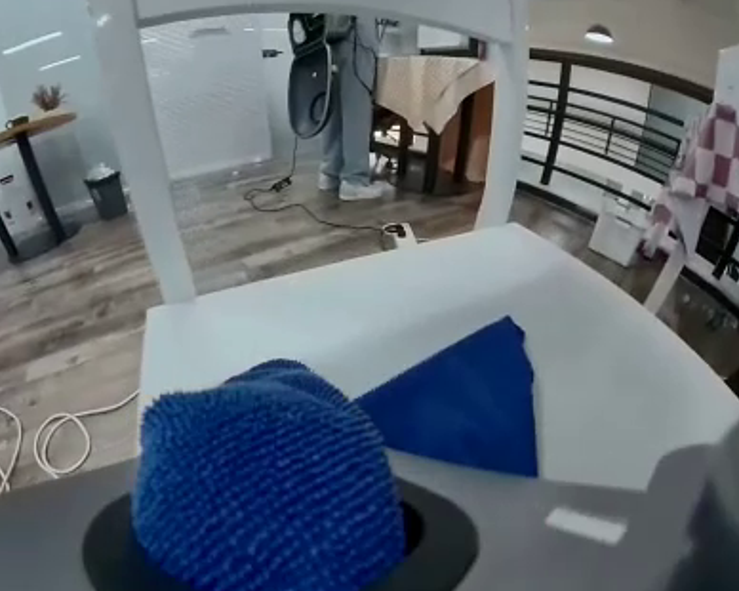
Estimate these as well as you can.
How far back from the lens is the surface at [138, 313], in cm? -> 72.9cm
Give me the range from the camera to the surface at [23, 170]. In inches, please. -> 39.9in
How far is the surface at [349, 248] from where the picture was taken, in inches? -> 45.4in
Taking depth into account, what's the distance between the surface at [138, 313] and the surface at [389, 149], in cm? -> 233.0cm
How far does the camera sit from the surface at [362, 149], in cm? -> 146.0cm
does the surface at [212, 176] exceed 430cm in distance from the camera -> no
